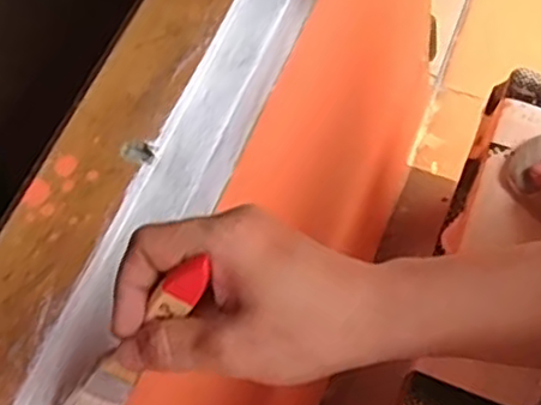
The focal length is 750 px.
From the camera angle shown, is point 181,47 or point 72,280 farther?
point 181,47

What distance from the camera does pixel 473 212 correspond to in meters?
0.79

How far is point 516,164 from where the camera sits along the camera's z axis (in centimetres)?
78.2

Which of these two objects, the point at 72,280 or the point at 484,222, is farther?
the point at 484,222

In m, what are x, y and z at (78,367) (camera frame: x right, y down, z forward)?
(-0.101, 0.087, 0.432)

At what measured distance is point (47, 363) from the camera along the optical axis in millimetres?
428

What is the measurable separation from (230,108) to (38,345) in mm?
178

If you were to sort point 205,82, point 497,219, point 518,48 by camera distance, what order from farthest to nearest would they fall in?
point 518,48 → point 497,219 → point 205,82

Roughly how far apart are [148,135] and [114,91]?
0.124 feet

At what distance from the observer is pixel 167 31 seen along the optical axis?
1.630 ft

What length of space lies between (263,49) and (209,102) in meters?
0.05

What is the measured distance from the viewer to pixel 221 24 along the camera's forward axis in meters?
0.50

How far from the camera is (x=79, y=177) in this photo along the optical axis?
1.533ft

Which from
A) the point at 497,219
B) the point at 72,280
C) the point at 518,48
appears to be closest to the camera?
the point at 72,280

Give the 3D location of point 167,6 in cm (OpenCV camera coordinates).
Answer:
(-6.8, -13.2, 50.7)

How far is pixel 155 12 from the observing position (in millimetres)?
506

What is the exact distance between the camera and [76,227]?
45.4 cm

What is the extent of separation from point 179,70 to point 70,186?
9.8 centimetres

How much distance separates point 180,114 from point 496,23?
1030 mm

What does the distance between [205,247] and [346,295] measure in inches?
2.48

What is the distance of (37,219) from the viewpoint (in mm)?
462

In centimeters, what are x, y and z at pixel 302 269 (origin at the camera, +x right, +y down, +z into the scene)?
(1.5, 2.8, 32.4)
